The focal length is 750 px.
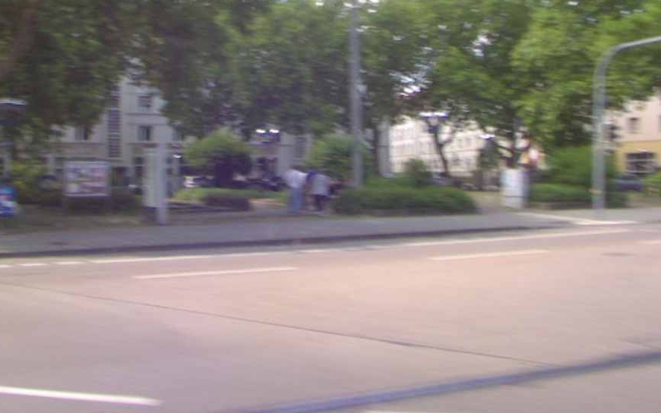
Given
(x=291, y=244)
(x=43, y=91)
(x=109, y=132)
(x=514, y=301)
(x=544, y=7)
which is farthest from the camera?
(x=109, y=132)

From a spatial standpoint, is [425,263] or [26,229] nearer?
[425,263]

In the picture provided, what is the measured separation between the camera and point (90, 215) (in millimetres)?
25208

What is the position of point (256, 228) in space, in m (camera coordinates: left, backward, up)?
(2.10, -20.75, -0.59)

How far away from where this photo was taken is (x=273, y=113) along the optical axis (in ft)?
168

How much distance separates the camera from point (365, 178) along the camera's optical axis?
3396cm

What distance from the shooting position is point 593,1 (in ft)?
172

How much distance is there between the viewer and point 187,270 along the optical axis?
12.3 m

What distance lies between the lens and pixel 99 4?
984 inches

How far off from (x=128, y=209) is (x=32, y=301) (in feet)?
59.7

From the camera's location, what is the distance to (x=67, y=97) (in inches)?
1192

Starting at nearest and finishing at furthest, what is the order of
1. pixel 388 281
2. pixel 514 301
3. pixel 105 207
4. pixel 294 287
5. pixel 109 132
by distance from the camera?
pixel 514 301 → pixel 294 287 → pixel 388 281 → pixel 105 207 → pixel 109 132

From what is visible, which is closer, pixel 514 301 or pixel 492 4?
pixel 514 301

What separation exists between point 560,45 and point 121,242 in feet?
137

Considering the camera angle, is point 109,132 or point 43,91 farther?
point 109,132

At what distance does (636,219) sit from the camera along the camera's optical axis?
26923mm

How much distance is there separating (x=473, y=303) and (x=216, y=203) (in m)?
23.8

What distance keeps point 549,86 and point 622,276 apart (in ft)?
163

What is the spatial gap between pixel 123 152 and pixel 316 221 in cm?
5508

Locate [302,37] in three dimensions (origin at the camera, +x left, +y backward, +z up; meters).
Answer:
(2.41, -61.10, 13.41)

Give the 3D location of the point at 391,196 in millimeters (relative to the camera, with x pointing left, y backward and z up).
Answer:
(-2109, -26813, 375)

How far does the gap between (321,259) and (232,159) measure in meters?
27.5

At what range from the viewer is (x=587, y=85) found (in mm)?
49335
